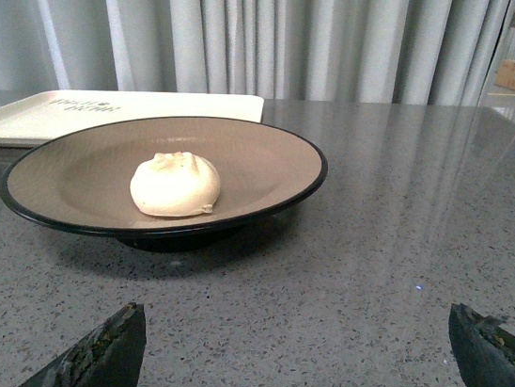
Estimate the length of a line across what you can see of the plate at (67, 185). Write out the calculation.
True size ≈ 19.7 cm
Opposite edges: (0, 190), (324, 177)
Size in pixels = √((324 - 0)² + (190 - 177)²) = 324 px
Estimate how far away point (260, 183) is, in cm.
29.0
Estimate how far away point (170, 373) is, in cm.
16.8
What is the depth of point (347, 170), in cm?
39.1
